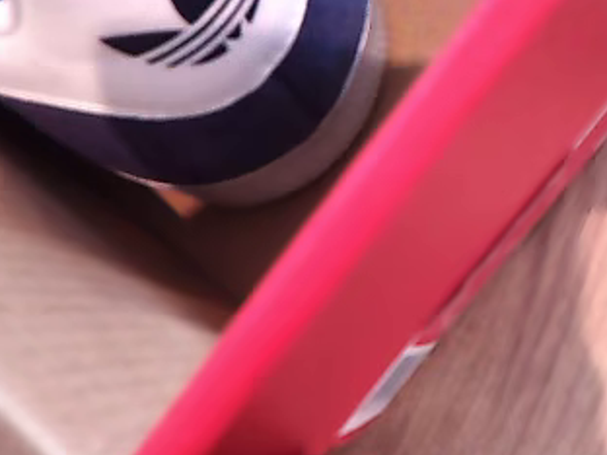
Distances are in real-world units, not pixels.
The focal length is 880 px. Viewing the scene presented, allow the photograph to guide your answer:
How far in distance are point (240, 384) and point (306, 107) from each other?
0.083 meters

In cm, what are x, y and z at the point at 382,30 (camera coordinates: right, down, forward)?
(1.7, -4.3, 19.6)

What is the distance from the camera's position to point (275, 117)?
0.150m

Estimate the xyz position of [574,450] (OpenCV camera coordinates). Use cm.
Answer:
(5.5, 4.5, 17.8)

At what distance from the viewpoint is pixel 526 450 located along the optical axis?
7.11 inches

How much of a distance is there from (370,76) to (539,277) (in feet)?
0.179

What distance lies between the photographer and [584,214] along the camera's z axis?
186 millimetres

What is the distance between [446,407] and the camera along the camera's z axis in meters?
0.187

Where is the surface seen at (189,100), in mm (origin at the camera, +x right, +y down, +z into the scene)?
(-17, -19, 133)

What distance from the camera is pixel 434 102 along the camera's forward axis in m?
0.078

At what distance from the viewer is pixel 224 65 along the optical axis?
0.428ft

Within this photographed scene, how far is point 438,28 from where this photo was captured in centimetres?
20.0

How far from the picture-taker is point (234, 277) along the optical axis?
0.204 metres

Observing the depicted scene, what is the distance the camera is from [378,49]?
191mm
